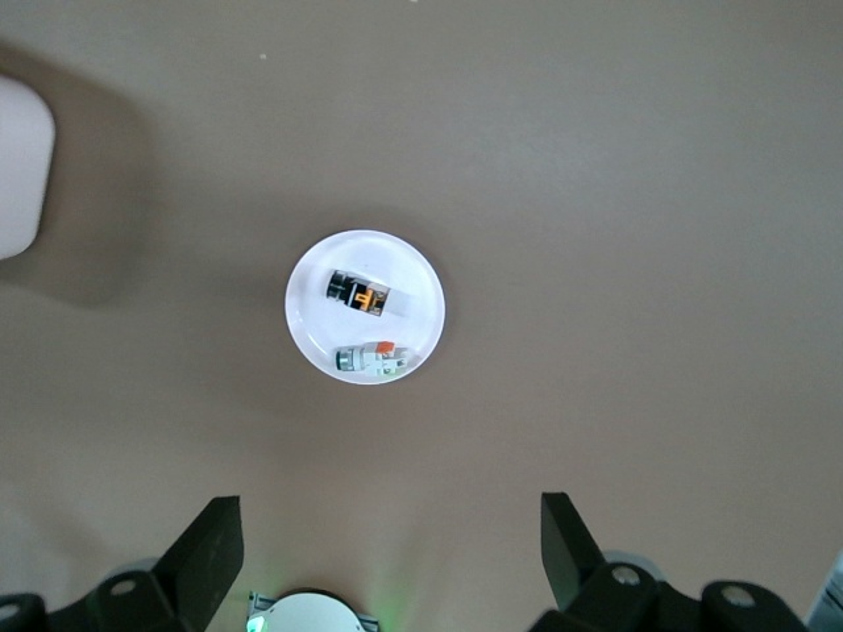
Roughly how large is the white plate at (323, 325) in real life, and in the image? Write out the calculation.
Real size ≈ 18.5 cm
Opposite edges: (286, 307), (444, 307)
Size in pixels = 444 − 286 = 158 px
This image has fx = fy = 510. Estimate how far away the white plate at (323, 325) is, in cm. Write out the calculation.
Depth = focal length × real size ÷ size in pixels = 510 × 18.5 ÷ 158 = 59.7 cm
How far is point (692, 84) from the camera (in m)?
0.530
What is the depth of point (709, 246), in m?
0.574
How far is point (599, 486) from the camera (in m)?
0.661
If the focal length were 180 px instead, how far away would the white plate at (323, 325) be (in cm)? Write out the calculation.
Depth = focal length × real size ÷ size in pixels = 180 × 18.5 ÷ 158 = 21.1 cm
